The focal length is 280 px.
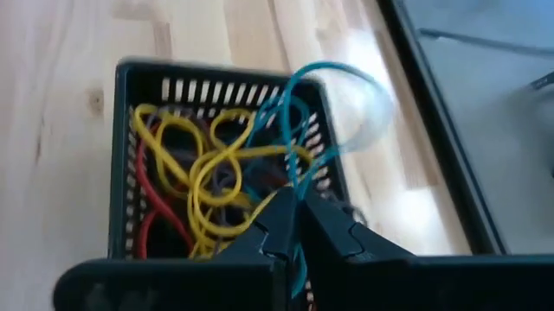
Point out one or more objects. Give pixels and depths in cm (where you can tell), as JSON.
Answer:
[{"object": "bin", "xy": [130, 86], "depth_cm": 13.4}, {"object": "teal rubber band", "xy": [298, 112]}]

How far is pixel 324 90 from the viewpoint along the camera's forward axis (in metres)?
0.17

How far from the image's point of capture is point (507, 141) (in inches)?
56.02

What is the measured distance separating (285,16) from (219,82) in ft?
0.47

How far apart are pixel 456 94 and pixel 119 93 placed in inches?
64.17

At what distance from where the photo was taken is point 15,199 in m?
0.14

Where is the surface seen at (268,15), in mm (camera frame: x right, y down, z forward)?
(-6, -125, 253)

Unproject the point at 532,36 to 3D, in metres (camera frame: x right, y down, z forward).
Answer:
(1.770, -0.805, 1.933)

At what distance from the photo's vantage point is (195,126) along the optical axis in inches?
6.31

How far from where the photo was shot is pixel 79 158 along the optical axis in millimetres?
160

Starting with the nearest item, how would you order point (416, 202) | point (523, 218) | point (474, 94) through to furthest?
point (416, 202), point (523, 218), point (474, 94)

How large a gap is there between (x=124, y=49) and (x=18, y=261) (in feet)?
0.45

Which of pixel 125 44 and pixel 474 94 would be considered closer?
pixel 125 44

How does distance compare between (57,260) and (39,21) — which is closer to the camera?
(57,260)

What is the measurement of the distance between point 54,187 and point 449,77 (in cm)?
168.3

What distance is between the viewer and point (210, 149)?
0.526 ft

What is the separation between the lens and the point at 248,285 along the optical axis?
0.113ft

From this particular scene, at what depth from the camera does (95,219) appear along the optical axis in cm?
15.2
